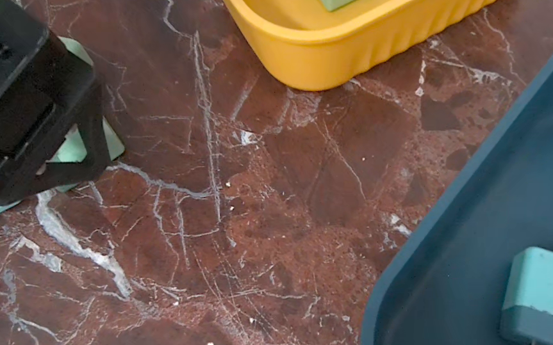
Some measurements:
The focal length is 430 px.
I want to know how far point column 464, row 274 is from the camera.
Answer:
It's roughly 23.6cm from the lens.
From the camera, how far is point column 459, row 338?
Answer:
22.2cm from the camera.
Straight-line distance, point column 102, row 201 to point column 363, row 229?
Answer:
Estimated: 16.3cm.
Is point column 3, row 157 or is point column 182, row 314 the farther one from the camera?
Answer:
Point column 182, row 314 is further away.
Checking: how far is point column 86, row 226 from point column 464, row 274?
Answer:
Roughly 22.9cm.
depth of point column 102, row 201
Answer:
Its depth is about 28.6cm.
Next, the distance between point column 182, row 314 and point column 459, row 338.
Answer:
Roughly 15.7cm in a straight line.
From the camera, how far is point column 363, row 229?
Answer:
Close to 25.8cm.
